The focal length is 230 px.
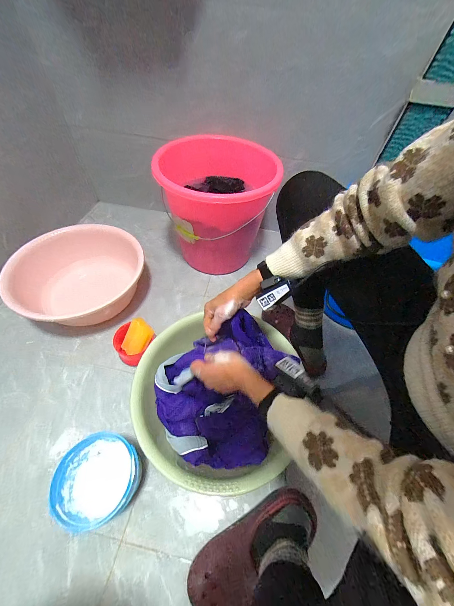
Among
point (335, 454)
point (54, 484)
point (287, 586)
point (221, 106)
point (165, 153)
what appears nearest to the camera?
point (335, 454)

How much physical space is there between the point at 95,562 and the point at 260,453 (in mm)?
349

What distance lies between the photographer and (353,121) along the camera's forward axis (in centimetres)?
72.0

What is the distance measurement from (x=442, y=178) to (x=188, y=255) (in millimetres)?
652

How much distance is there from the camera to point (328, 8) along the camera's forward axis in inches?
21.10

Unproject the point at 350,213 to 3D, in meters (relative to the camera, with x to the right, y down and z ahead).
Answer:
(0.165, -0.119, 0.306)

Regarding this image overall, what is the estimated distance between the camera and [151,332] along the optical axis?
596 millimetres

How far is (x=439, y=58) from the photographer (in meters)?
0.519

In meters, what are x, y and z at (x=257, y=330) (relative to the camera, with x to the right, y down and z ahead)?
(0.068, 0.061, 0.511)

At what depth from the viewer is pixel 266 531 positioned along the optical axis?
0.383 m

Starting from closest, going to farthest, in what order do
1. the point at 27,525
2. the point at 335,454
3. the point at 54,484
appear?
the point at 335,454
the point at 54,484
the point at 27,525

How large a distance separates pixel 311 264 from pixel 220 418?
1.193 ft

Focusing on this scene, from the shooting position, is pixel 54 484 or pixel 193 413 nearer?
pixel 54 484

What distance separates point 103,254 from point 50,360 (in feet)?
1.170

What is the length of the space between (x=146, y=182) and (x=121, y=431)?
0.909 meters

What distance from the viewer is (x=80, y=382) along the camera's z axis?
58.8 cm

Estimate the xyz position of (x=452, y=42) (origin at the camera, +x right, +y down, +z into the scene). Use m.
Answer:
(0.491, -0.567, 0.500)

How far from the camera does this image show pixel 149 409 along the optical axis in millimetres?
492

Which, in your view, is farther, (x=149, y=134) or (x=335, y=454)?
(x=149, y=134)

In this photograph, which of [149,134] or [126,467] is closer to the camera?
[126,467]

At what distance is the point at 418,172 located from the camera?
235 mm

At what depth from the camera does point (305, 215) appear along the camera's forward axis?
483 millimetres

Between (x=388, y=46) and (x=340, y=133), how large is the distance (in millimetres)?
199
